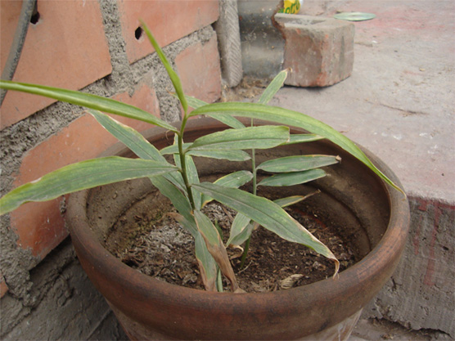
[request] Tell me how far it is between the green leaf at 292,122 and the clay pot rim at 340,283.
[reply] The actual distance between the green leaf at 292,122 and the clay pot rim at 340,283 is close to 142 mm.
